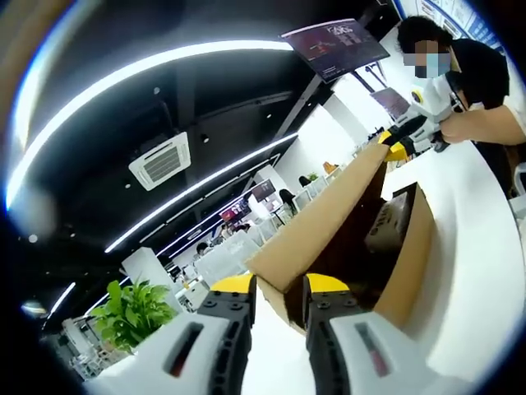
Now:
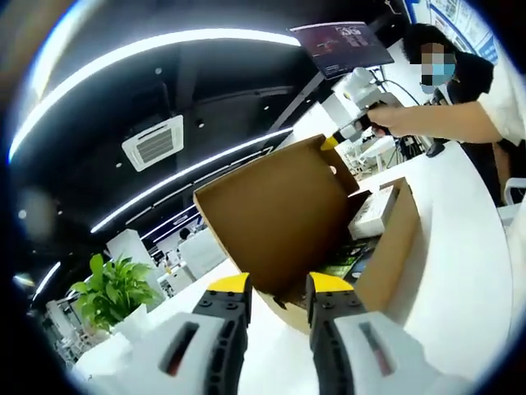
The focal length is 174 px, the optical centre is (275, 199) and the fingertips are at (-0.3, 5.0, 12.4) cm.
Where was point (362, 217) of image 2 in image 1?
[378, 230]
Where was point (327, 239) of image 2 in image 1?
[345, 253]
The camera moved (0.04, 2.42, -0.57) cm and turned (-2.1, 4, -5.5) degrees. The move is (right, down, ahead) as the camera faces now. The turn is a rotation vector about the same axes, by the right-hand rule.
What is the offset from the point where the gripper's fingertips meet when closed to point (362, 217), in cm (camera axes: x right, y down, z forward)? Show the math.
Same point in image 1: (378, 230)
Lens distortion: too large to triangulate
Depth ≈ 25.2 cm
Right of the camera ≈ 13.8 cm
Down from the camera ≈ 2.9 cm
Offset = (right, down, depth) − fingertips = (13.8, 2.9, 25.2) − (-0.3, 5.0, 12.4) = (14.1, -2.1, 12.8) cm
Between the fingers? no
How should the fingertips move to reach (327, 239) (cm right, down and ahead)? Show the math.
Same point in image 1: (345, 253)
Lens distortion: too large to triangulate
Depth ≈ 31.4 cm
Right of the camera ≈ 9.8 cm
Down from the camera ≈ 7.6 cm
Offset = (right, down, depth) − fingertips = (9.8, 7.6, 31.4) − (-0.3, 5.0, 12.4) = (10.1, 2.6, 19.0) cm
Between the fingers? no
